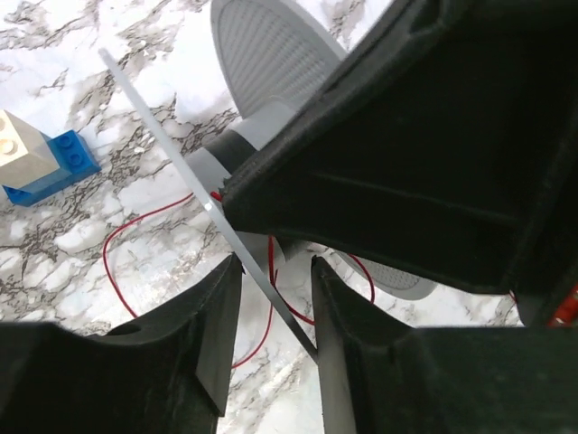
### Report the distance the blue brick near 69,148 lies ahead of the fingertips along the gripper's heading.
Roughly 0.135 m.

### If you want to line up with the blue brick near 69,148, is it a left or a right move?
Left.

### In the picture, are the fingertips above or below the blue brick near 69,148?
Below.

